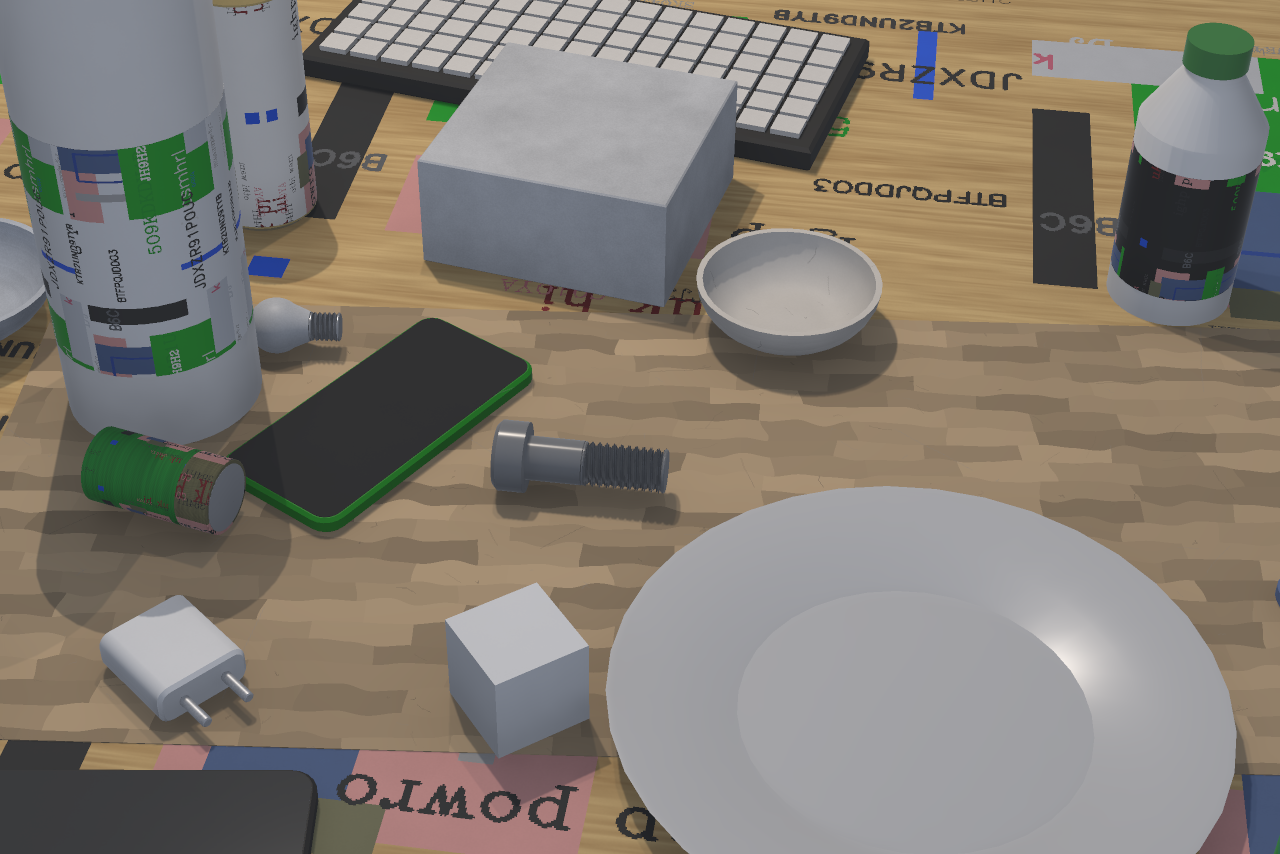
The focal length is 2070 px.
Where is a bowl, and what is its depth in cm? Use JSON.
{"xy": [788, 290], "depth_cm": 101.8}
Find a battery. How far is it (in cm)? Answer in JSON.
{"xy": [163, 480], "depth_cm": 86.6}
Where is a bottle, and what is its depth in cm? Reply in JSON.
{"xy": [1190, 184], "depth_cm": 95.7}
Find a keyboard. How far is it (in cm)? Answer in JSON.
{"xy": [471, 33], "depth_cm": 119.6}
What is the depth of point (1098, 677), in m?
0.815
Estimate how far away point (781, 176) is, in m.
1.107
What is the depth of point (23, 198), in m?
1.083
